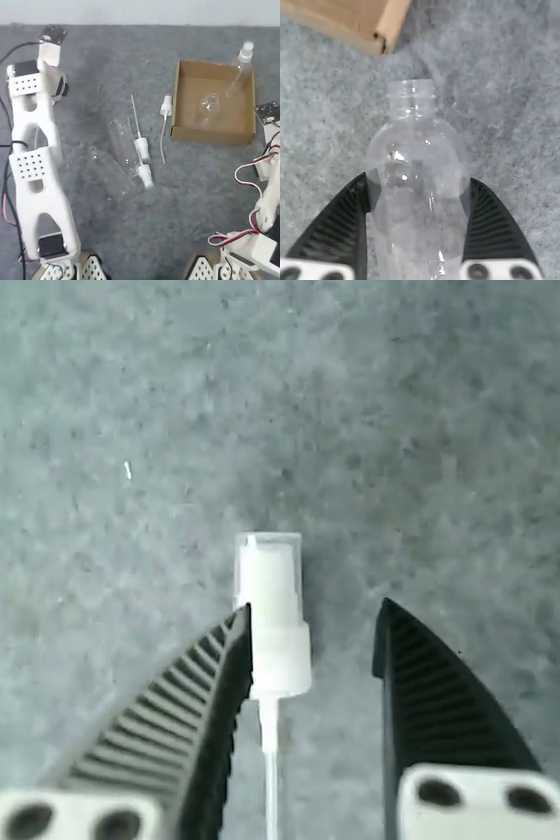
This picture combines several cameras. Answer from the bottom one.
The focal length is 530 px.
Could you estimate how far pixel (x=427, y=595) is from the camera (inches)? 5.6 inches
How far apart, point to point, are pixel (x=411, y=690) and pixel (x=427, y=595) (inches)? 1.9 inches
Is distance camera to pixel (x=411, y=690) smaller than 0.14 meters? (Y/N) Y
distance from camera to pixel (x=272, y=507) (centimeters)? 15.0 centimeters
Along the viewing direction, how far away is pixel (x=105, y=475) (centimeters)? 16.1 centimeters
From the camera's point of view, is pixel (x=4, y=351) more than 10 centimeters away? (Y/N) Y
